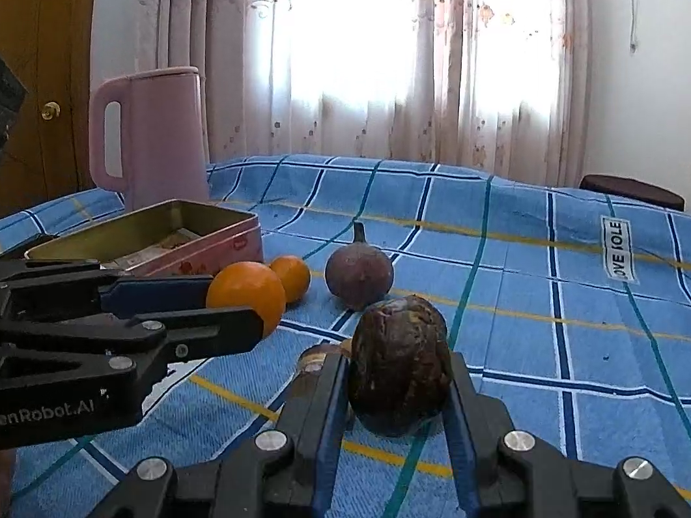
1. 6 cm of clearance, enough for the small dark fruit at pixel (398, 384)?
yes
2. The orange at pixel (242, 284) is how far from the camera, in cm?
approximately 16.1 cm
